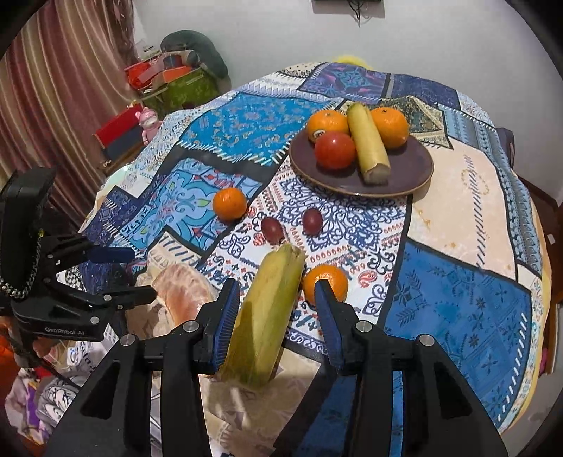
(1) What's the distance from my viewpoint to the tomato, in mm? (Use "N/A" if it's out of view.)
Solution: 223
(2) Give the pixel coordinates of the brown plate. (Use "N/A" if it's out of view.)
Solution: x=412, y=176
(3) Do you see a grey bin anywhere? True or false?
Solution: False
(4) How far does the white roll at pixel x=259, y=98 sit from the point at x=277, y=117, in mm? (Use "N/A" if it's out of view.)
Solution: N/A
(5) Where in the image can you see a small orange? (Use "N/A" if it's out of view.)
Solution: x=337, y=282
